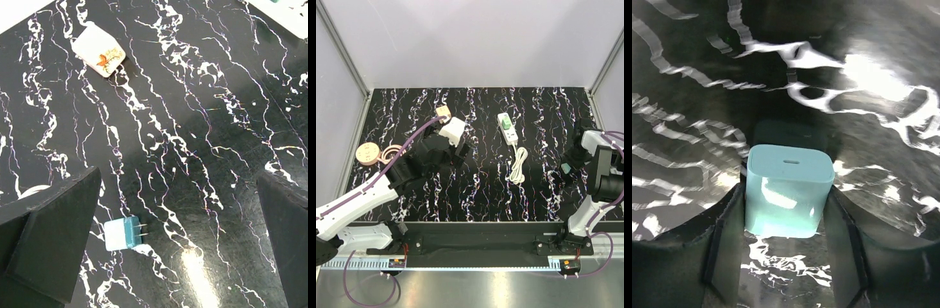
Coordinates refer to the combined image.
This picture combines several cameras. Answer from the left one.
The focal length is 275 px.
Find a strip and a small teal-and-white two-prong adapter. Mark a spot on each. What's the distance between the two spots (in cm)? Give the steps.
Strip: at (301, 13), depth ≈ 39.7 cm
Small teal-and-white two-prong adapter: at (124, 234), depth ≈ 37.6 cm
Gap in the image plane ≈ 40.5 cm
Depth gap = 39.7 - 37.6 = 2.1 cm
Total distance = √(gap in the image plane² + depth gap²) = √(40.5² + 2.1²) = 40.6 cm
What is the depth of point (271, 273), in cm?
34.7
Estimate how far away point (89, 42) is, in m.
0.440
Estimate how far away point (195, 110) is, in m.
0.428
